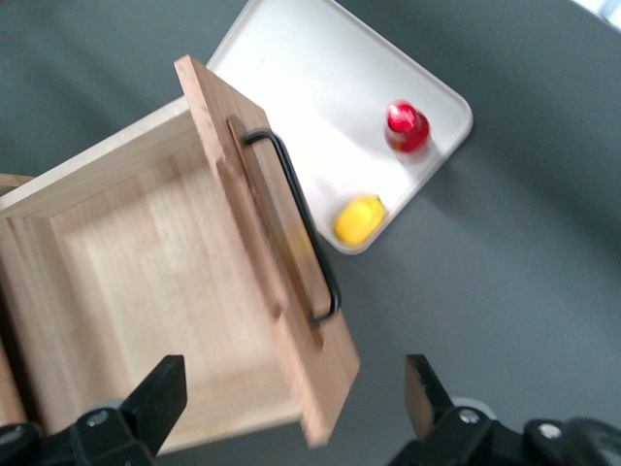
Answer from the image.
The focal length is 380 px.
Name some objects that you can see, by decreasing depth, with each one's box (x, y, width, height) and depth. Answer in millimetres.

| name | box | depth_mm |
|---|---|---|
| white tray | [208, 0, 265, 253] | 566 |
| yellow toy lemon | [334, 195, 51, 52] | 522 |
| wooden drawer | [0, 57, 359, 393] | 411 |

